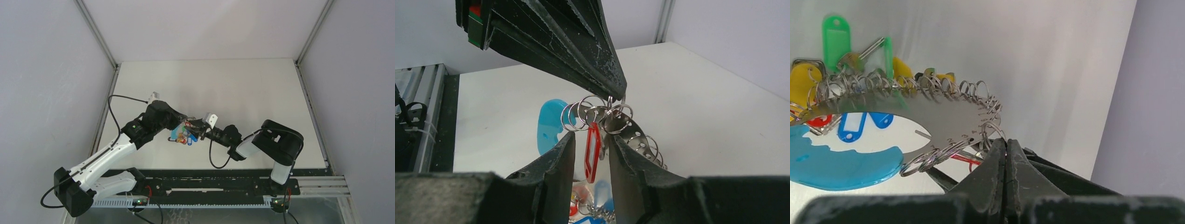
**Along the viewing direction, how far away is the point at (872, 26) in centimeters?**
27.9 cm

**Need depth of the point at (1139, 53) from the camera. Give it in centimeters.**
75.3 cm

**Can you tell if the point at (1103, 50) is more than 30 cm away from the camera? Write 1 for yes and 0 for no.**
1

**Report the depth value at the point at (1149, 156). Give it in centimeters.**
70.0 cm

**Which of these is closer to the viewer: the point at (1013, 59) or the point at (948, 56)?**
The point at (948, 56)

